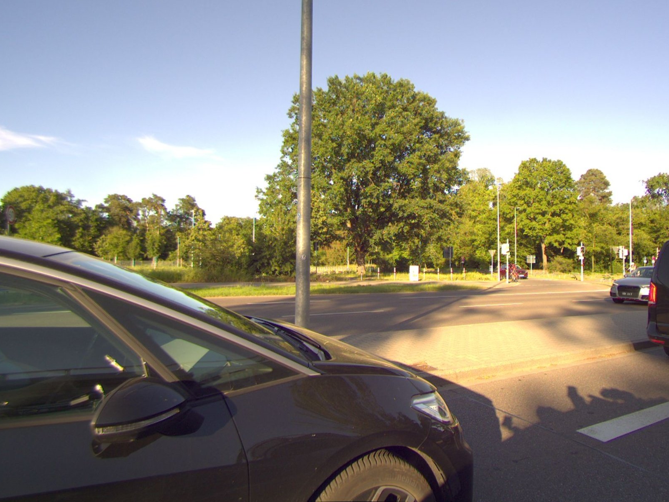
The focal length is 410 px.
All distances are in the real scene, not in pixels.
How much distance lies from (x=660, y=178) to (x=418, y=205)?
218 feet

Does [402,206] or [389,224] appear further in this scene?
[389,224]

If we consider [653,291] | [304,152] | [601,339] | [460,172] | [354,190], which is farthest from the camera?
[354,190]

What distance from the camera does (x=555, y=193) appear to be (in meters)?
71.9

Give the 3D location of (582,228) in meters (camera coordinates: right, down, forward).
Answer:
(46.64, -4.06, 74.56)

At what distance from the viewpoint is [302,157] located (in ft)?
17.8

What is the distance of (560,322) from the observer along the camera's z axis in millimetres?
8358

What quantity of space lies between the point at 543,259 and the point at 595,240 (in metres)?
10.1

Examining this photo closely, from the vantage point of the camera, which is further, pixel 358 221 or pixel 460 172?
pixel 358 221

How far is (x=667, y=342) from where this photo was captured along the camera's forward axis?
5.54 m

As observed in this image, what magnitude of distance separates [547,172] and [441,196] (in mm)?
48694

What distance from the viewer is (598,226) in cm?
7113

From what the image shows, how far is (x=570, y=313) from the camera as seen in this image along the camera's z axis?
31.6 feet

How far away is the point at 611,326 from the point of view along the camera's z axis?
7943mm

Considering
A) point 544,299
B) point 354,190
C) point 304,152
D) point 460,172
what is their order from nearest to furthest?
point 304,152
point 544,299
point 460,172
point 354,190

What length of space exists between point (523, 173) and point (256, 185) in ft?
176

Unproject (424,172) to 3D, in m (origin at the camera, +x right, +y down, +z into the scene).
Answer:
(8.31, -6.94, 37.39)

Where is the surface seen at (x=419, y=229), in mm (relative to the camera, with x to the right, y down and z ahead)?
(10181, -2479, 48648)

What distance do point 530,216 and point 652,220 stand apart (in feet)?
64.8

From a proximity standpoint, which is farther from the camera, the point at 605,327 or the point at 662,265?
the point at 605,327

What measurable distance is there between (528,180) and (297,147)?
8246cm

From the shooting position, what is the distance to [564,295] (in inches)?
632

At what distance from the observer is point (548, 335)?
689cm
